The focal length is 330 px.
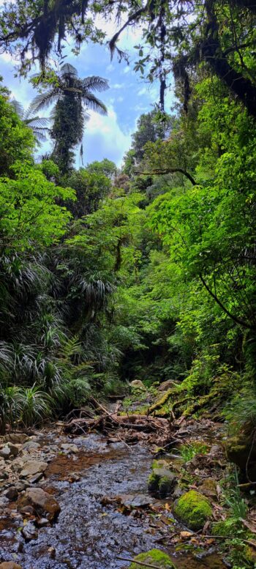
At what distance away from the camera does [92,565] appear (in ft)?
8.69

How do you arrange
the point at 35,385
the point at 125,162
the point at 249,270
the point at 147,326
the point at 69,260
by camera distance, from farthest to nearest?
1. the point at 125,162
2. the point at 147,326
3. the point at 69,260
4. the point at 35,385
5. the point at 249,270

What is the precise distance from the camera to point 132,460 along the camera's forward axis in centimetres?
504

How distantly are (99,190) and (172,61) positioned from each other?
484 inches

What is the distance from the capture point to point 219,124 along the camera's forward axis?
14.4 ft

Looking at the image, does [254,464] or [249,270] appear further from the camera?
[249,270]

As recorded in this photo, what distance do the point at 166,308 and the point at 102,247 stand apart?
2.99 meters

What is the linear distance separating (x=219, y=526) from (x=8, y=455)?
310cm

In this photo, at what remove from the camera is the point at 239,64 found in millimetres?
3518

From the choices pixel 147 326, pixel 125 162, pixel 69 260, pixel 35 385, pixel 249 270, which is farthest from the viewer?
pixel 125 162

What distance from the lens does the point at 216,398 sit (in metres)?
6.56

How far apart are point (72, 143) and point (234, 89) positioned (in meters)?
14.5

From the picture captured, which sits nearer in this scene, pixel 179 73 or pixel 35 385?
pixel 179 73

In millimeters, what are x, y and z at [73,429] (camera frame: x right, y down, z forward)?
(-1044, 2774, 6410)

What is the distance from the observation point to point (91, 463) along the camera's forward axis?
4914mm

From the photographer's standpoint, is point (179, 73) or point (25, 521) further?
point (179, 73)

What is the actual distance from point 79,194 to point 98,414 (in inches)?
420

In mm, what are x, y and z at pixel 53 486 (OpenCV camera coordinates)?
(-898, 2441, 4047)

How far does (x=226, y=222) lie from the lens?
3.42 meters

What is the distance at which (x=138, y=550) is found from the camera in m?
2.83

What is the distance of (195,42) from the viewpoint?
3645 mm

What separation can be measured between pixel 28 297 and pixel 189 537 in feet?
21.2

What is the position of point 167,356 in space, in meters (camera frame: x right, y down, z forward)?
(1.70, 3.06, 14.27)
